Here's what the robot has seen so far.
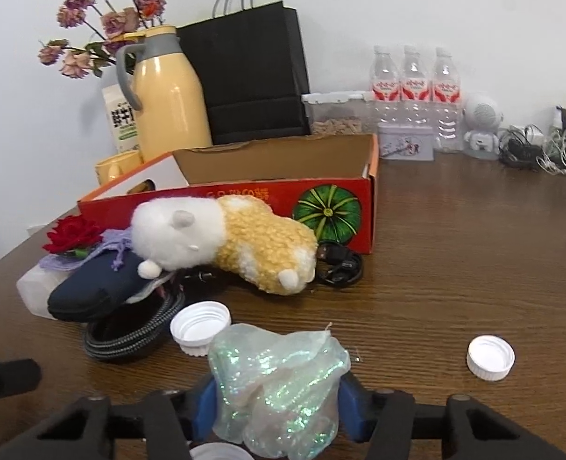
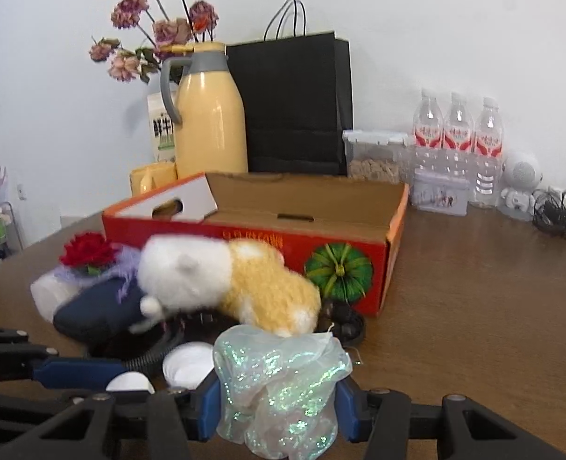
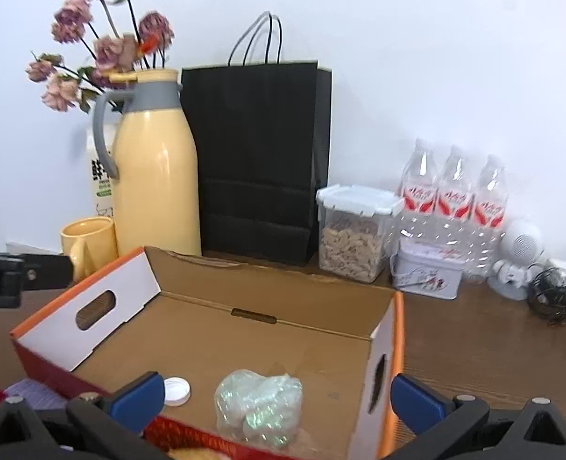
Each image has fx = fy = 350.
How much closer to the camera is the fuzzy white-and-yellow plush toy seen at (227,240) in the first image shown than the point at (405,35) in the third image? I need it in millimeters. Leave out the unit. 264
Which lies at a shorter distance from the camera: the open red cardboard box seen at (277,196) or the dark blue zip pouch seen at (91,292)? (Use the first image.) dark blue zip pouch
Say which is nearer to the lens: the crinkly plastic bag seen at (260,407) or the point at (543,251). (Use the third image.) crinkly plastic bag seen at (260,407)
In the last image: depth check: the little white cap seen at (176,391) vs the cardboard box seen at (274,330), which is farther cardboard box
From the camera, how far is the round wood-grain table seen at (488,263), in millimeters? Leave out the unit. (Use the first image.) 268
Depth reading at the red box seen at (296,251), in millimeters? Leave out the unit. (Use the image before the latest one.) 291
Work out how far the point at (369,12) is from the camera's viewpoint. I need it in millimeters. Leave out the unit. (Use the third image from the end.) 619
